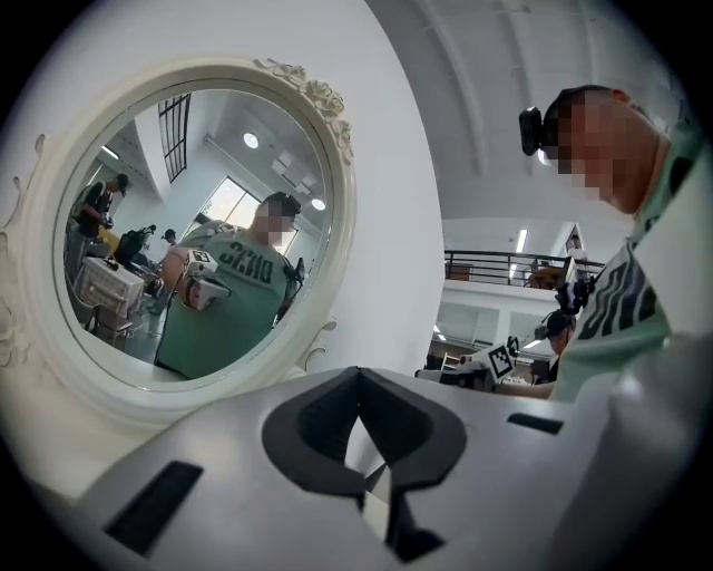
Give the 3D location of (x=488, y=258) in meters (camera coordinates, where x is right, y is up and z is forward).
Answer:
(3.142, 0.658, 3.341)

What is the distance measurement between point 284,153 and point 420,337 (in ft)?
4.105

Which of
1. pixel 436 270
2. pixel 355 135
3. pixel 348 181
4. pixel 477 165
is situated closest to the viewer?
pixel 348 181

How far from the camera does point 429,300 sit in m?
1.218

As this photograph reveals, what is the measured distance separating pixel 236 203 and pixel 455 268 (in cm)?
415.9

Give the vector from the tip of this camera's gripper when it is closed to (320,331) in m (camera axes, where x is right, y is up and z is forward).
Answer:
(-0.078, -0.039, 0.217)

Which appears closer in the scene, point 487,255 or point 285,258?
point 285,258

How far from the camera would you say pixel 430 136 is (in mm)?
3227

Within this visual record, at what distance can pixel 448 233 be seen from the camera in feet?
16.426

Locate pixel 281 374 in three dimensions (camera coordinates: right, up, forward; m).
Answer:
(-0.131, -0.156, 0.264)

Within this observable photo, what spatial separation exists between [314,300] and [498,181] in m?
5.789

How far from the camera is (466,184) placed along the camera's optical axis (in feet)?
12.600

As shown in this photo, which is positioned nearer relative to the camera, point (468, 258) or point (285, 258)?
point (285, 258)

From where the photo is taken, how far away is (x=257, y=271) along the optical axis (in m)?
0.263

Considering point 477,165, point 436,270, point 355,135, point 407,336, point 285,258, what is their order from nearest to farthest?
1. point 285,258
2. point 355,135
3. point 407,336
4. point 436,270
5. point 477,165

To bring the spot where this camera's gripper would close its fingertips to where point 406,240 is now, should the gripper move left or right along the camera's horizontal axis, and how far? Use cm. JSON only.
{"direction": "right", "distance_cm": 22.3}

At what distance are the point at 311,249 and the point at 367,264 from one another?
22.2 cm

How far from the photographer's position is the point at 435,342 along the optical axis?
22.340ft

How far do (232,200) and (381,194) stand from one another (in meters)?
0.462

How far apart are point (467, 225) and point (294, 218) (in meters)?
5.755

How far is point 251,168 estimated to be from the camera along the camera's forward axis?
23.2 centimetres

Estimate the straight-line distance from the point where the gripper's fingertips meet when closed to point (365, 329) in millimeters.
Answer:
459

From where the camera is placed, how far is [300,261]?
1.044ft

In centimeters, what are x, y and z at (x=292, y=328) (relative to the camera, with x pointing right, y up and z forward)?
(-11.3, -7.7, 28.8)

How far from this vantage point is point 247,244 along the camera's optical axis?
24.9 cm

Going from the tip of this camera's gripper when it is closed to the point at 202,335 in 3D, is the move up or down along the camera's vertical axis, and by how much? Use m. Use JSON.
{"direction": "down", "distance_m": 0.022}

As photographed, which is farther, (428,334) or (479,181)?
(479,181)
